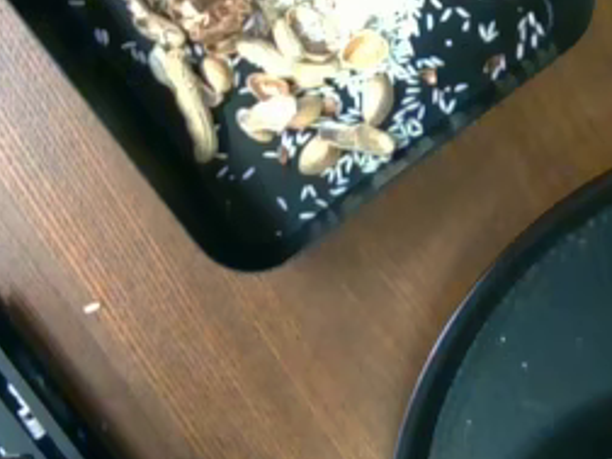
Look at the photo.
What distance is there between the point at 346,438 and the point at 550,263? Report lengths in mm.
122

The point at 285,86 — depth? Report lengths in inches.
13.7

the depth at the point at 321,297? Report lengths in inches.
14.1

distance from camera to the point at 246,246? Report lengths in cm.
35.8

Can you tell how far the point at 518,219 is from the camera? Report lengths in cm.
34.3

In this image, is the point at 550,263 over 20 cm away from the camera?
yes

